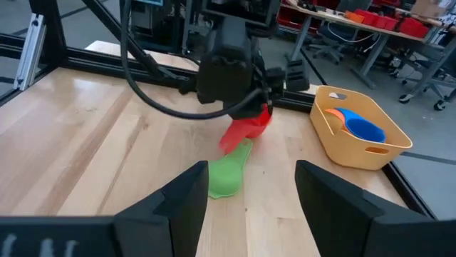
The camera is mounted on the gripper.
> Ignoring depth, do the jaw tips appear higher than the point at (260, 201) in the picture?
yes
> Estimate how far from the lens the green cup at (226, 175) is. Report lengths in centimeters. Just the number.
33.4
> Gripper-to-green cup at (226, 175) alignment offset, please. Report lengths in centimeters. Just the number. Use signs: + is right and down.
-1.4, 12.3
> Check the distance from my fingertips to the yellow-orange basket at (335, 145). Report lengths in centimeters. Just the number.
38.1
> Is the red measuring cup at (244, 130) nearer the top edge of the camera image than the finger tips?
yes
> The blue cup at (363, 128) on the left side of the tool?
no
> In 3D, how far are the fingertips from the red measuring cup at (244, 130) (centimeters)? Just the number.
27.6
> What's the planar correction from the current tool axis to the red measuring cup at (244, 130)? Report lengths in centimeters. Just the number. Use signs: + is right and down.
1.4, 7.9
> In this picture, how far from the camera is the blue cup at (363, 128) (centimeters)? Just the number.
47.0
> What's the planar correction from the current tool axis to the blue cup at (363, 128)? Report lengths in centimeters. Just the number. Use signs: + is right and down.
26.4, 10.7
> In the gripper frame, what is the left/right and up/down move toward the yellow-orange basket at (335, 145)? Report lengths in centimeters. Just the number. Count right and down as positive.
19.1, 12.6
